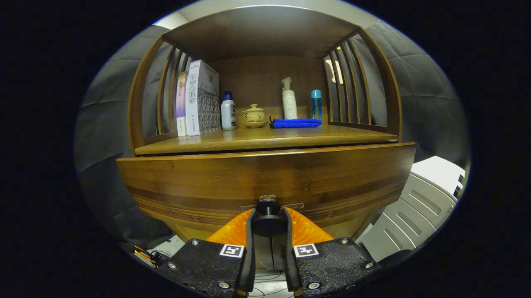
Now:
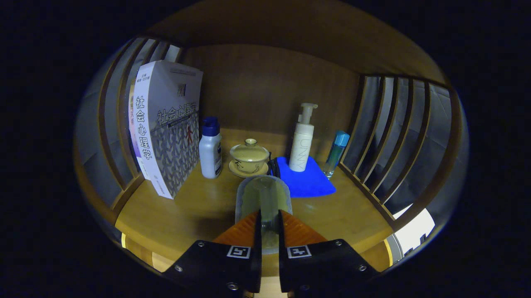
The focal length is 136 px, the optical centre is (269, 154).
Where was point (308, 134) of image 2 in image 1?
[290, 95]
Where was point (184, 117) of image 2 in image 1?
[212, 94]
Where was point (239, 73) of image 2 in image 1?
[241, 73]
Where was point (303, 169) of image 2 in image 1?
[295, 120]
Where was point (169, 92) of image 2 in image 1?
[205, 76]
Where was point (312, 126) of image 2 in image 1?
[292, 91]
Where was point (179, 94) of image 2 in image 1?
[209, 80]
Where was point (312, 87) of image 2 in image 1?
[289, 73]
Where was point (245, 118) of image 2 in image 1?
[250, 99]
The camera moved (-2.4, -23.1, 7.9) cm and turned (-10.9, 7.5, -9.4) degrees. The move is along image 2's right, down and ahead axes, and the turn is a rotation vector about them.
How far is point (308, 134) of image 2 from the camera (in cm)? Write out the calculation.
Match in image 1: (290, 95)
Lens distortion: too large to triangulate
Depth by eye ≈ 27.8 cm
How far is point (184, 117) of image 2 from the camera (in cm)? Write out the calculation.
Match in image 1: (212, 94)
Lens distortion: too large to triangulate
Depth by eye ≈ 20.7 cm
